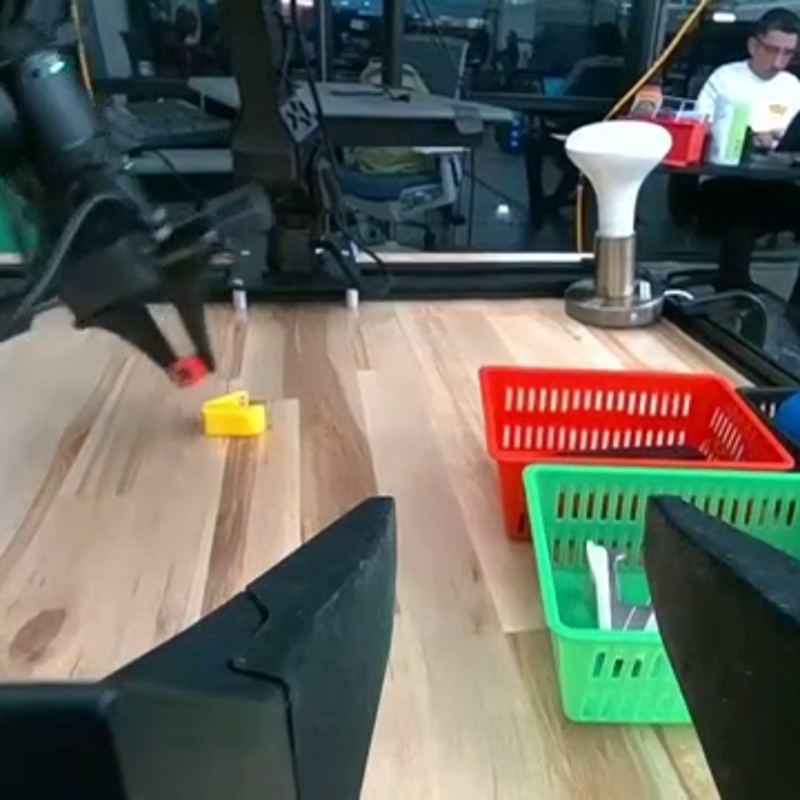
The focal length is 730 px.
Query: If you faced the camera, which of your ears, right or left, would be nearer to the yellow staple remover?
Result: Right.
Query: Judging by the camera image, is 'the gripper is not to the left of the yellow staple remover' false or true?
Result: True.
